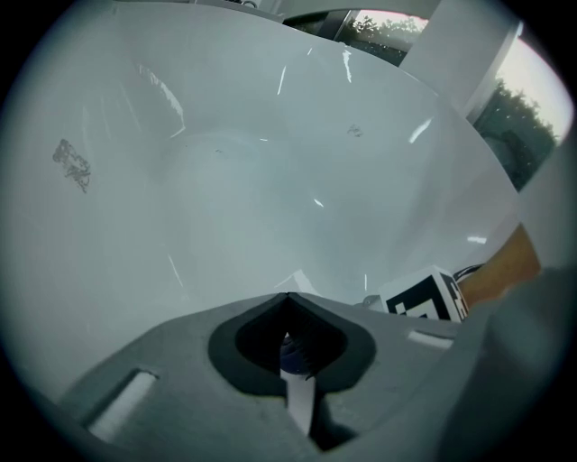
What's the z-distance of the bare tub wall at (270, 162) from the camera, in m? 0.418
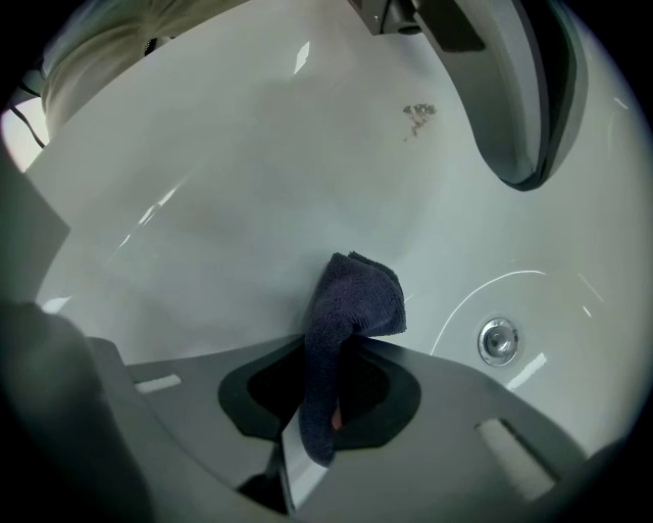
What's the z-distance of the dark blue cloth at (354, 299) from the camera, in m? 0.094
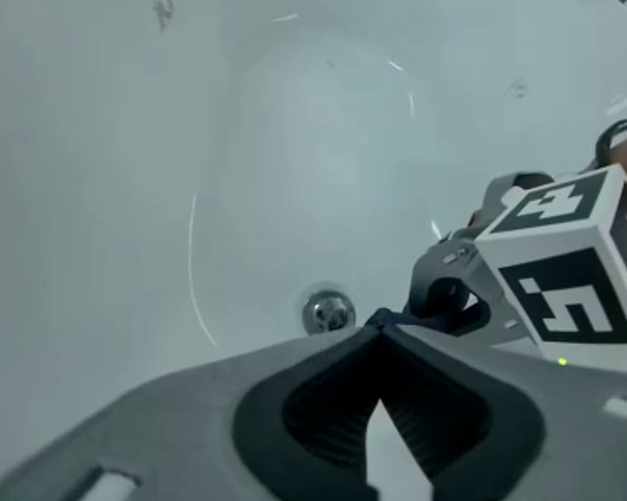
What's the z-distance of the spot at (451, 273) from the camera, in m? 0.162
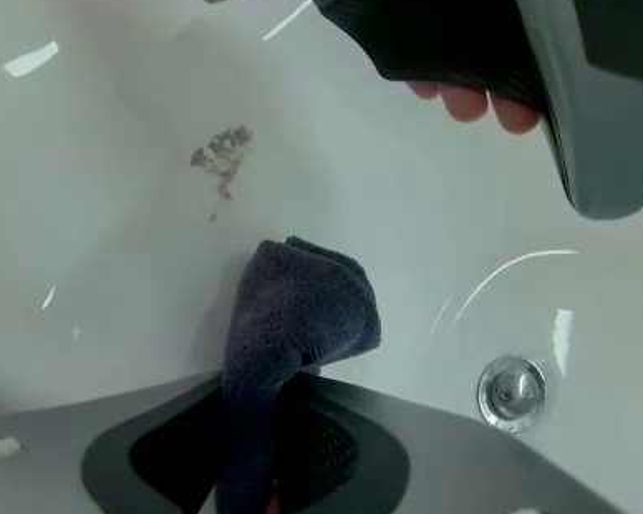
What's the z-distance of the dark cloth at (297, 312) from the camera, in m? 0.091
